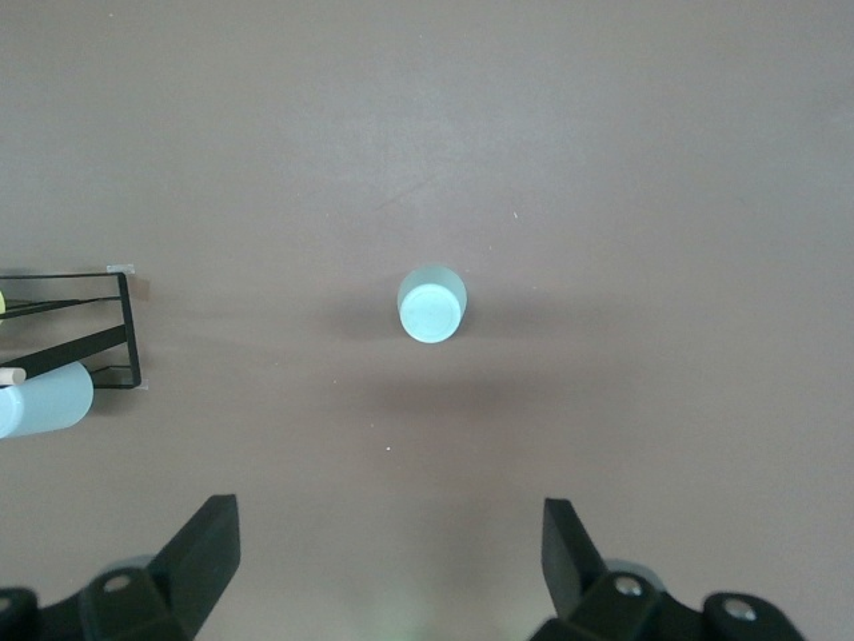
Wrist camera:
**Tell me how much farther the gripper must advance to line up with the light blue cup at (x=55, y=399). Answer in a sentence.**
Ignoring sideways offset, the light blue cup at (x=55, y=399) is ahead of the fingertips along the gripper's axis by 11.9in.

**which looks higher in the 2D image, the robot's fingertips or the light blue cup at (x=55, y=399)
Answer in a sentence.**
In the 2D image, the light blue cup at (x=55, y=399) appears higher than the robot's fingertips.

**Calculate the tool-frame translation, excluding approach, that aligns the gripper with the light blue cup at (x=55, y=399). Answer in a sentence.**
The in-plane displacement from the gripper axis to the light blue cup at (x=55, y=399) amounts to 12.9in left and 1.8in down.

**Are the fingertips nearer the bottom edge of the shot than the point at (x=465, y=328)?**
Yes.

